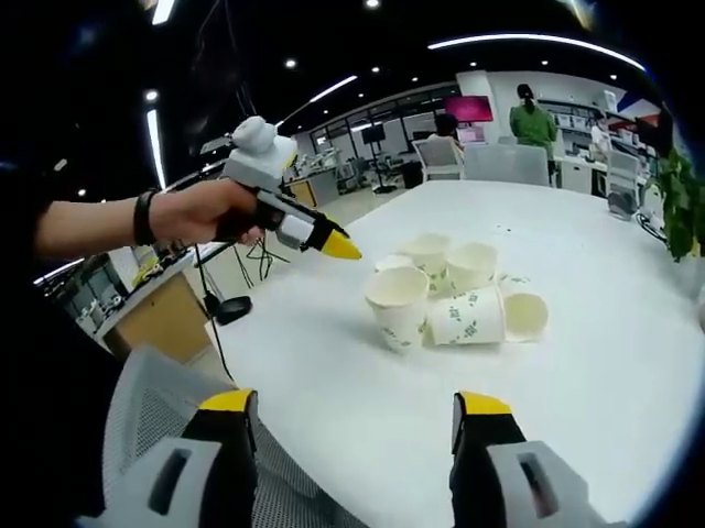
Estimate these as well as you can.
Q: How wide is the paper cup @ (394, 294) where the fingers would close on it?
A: 2.2 inches
